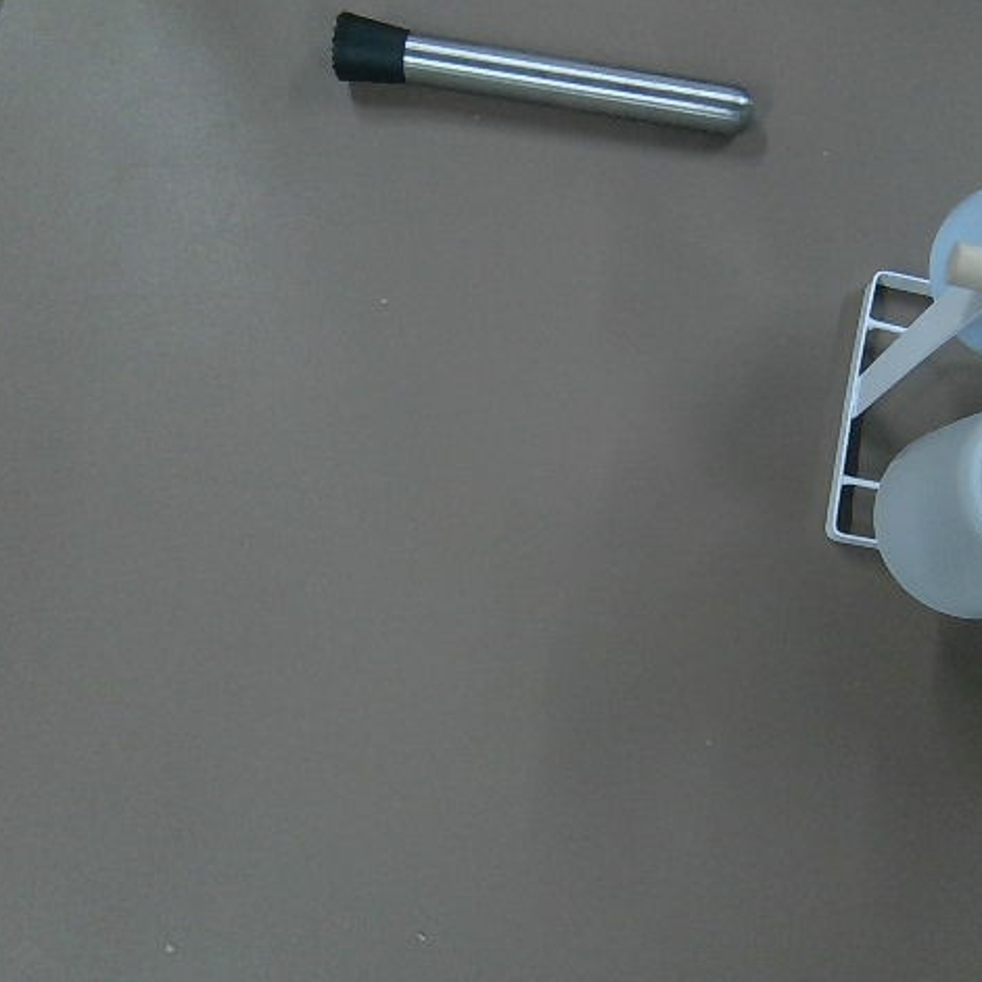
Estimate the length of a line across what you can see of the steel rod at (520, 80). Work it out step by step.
Physical size ≈ 20.7 cm
Opposite edges: (333, 45), (749, 123)
Size in the image = √((749 − 333)² + (123 − 45)²) = 423 px
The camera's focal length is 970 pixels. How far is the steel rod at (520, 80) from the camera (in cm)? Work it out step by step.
Distance = focal length × physical size / size in the image = 970 × 20.7 / 423 = 47.5 cm
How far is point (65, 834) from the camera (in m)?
0.422
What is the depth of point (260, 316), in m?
0.465
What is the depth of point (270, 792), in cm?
42.7
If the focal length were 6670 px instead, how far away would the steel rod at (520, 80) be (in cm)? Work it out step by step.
Distance = focal length × physical size / size in the image = 6670 × 20.7 / 423 = 326.4 cm
